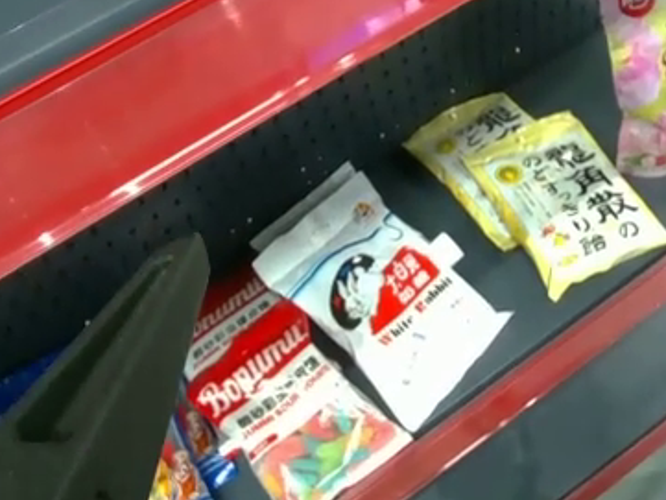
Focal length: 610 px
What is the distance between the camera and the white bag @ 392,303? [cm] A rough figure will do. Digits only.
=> 54
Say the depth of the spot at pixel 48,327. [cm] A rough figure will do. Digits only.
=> 61
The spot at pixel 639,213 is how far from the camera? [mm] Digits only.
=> 551
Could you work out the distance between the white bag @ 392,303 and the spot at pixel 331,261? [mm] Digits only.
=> 72
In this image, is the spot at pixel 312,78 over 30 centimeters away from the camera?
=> no
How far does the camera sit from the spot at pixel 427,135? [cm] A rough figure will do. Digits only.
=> 68
